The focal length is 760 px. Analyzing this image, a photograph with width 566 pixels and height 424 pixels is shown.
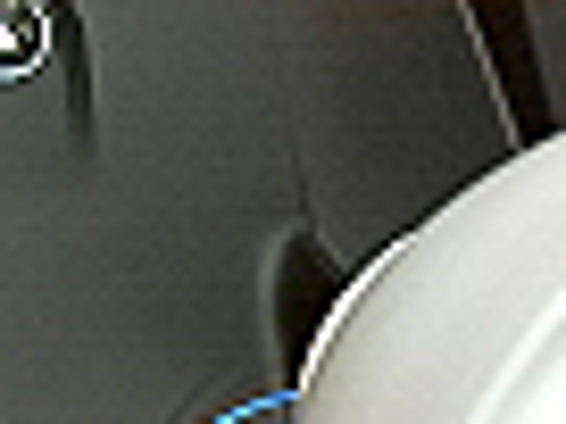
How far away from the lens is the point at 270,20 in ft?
1.62

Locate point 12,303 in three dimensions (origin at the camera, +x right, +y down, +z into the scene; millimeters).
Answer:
(-142, 49, 381)

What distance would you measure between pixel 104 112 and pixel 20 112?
0.05 meters

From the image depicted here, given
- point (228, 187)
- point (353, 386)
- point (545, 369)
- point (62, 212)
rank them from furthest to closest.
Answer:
point (228, 187), point (62, 212), point (353, 386), point (545, 369)

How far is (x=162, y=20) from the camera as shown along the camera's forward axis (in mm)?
461

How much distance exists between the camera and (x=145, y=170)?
43.1cm

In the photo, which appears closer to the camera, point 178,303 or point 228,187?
point 178,303

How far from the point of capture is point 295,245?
453mm

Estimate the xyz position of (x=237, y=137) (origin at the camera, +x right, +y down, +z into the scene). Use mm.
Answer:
(-28, -45, 459)

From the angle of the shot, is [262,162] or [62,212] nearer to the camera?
[62,212]

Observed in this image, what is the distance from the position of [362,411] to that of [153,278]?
26.2 centimetres

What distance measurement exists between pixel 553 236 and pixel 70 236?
0.30m

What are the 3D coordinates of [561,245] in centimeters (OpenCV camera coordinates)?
(5.1, 0.6, 15.3)

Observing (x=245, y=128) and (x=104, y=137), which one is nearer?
(x=104, y=137)

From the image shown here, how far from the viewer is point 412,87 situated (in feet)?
1.81

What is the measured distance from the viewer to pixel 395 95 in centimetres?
54.4

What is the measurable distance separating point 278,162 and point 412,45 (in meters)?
0.16

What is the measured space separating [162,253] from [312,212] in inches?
3.95

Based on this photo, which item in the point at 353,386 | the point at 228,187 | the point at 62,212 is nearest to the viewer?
the point at 353,386

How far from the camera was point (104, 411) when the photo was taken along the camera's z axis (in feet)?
1.25

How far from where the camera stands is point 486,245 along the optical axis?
0.555 feet

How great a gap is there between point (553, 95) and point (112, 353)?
0.36 meters

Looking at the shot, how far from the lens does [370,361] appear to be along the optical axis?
0.17 m
